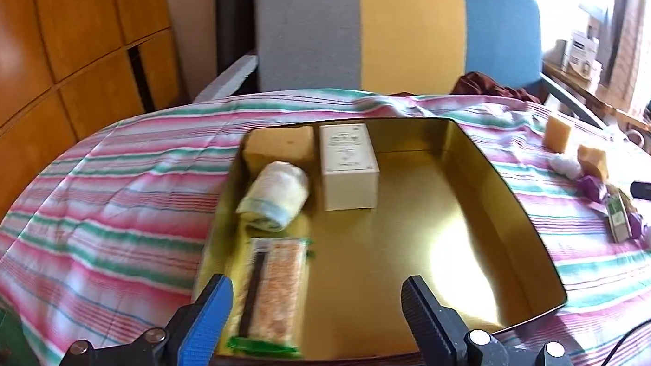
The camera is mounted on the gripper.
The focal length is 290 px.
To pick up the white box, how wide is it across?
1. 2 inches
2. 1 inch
1. 2 inches
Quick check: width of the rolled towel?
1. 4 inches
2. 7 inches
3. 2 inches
3. 2 inches
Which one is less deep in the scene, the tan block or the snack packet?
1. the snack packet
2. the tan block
1. the snack packet
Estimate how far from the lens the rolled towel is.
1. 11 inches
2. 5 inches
1. 11 inches
